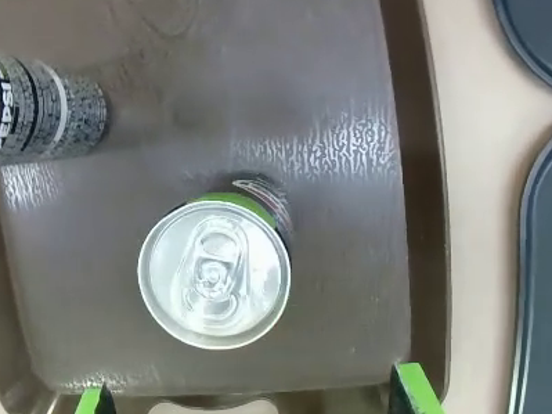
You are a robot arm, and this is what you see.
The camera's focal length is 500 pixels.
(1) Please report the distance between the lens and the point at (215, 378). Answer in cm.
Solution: 29.7 centimetres
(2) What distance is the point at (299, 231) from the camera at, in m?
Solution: 0.280 metres
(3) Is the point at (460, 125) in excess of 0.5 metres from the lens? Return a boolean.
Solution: False
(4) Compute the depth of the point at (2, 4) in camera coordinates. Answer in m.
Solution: 0.269 metres
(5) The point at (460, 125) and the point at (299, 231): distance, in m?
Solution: 0.110 metres
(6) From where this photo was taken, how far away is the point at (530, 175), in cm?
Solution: 26.7 centimetres
